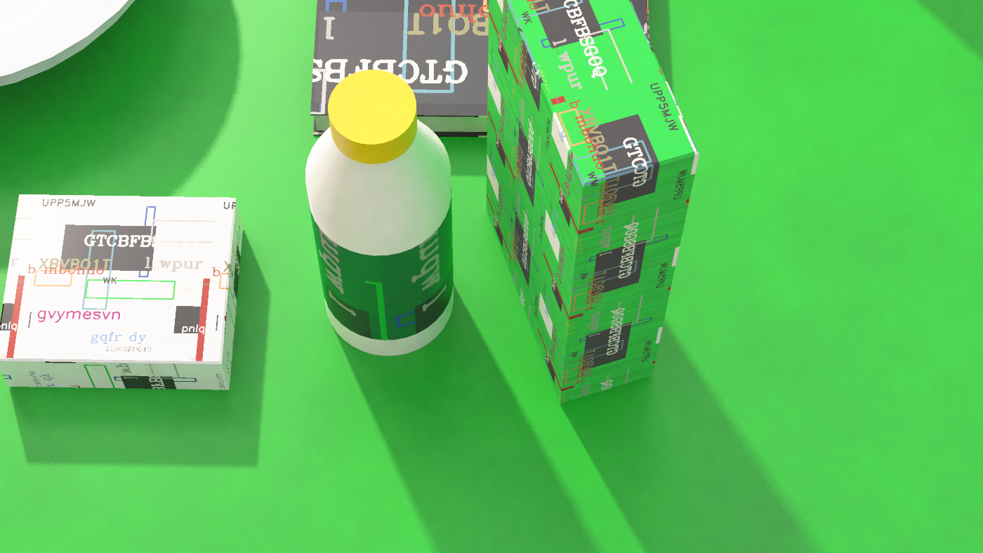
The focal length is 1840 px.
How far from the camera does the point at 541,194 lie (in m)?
0.647

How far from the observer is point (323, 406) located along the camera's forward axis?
731 mm

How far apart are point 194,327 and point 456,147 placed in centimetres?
14.4

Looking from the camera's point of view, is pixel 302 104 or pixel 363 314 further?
pixel 302 104

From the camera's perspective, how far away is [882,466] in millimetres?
722

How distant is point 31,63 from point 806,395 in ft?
1.116

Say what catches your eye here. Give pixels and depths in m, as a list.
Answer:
- box (121,292): 0.724 m

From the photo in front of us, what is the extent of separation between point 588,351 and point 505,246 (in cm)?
7.5

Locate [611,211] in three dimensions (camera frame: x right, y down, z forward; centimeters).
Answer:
(3.9, -2.1, 59.9)

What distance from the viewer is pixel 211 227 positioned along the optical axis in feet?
2.420

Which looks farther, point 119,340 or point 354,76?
point 119,340

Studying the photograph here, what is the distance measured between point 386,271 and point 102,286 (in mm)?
125

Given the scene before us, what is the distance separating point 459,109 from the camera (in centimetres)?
77.5

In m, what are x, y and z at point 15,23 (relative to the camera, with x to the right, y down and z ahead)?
(-0.209, -0.111, 0.809)

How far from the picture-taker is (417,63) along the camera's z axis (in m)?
0.785

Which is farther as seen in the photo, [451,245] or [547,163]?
[451,245]

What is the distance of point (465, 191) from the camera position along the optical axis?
776 millimetres

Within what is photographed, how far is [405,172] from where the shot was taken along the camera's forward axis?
25.15 inches
